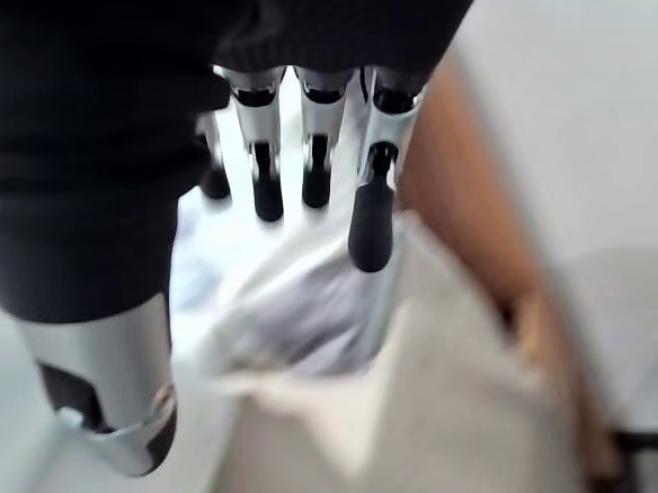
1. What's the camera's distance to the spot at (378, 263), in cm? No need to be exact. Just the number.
14
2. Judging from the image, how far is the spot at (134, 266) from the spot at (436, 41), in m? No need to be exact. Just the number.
0.08
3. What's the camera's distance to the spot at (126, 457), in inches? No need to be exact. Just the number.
3
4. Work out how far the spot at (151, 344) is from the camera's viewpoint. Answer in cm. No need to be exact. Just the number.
7
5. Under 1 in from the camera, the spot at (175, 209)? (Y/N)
N
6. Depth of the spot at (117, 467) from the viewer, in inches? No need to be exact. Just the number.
3
